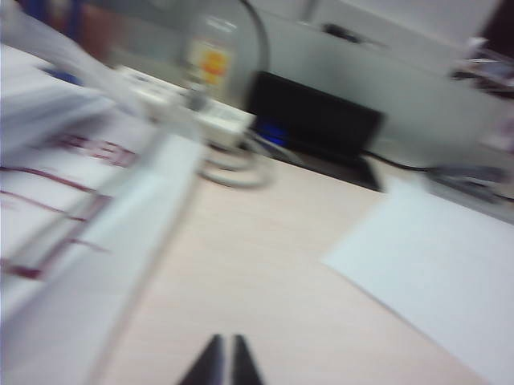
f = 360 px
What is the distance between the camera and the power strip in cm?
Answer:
It's roughly 47.1 cm from the lens.
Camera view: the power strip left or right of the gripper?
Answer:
Confirmed: left.
